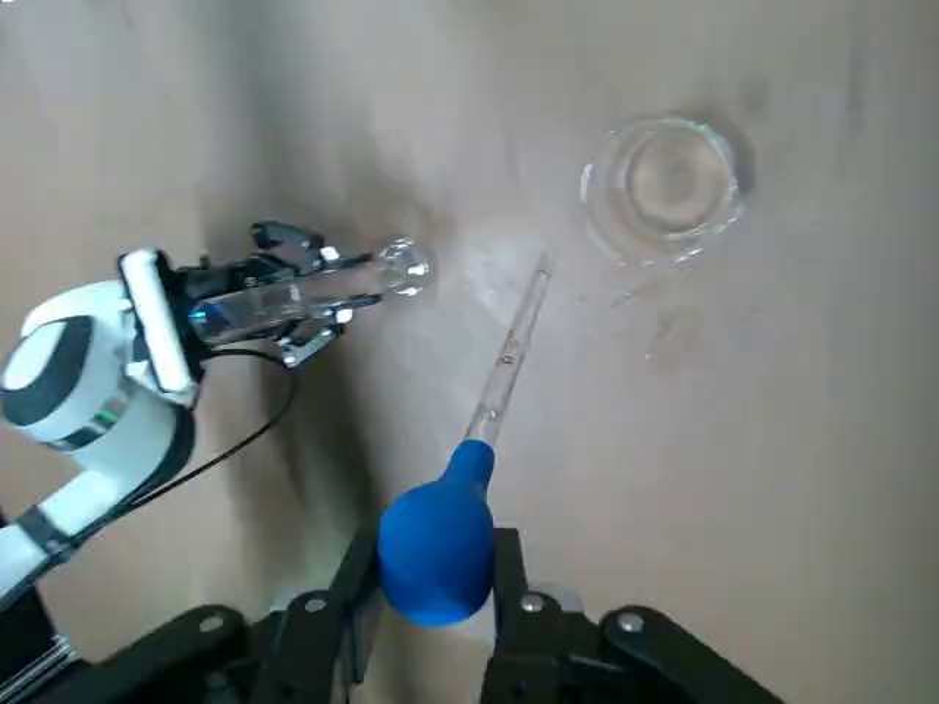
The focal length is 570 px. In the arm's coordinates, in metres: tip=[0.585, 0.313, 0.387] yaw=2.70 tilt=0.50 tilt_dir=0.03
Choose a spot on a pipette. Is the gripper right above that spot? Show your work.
Pipette: pixel (442, 544)
Where the gripper would land: (440, 553)
Error right in the image ≈ 0.010 m
Error up in the image ≈ 0.017 m
Image right, in the arm's axes = (cos(yaw), sin(yaw)) = (cos(2.70), sin(2.70)) = (-0.904, 0.427)
Image up, in the arm's axes = (-sin(yaw), cos(yaw)) = (-0.427, -0.904)
Move = error right × image right + error up × image up = 0.010 × (-0.904, 0.427) + 0.017 × (-0.427, -0.904) = (-0.016, -0.011) m
New position = tip + move = (0.585, 0.313) + (-0.016, -0.011) = (0.569, 0.302) m
Length of the move = √((-0.016)² + (-0.011)²) = 0.019 m
Lined up (within 0.02 m)? 0.019 < 0.02, so yes
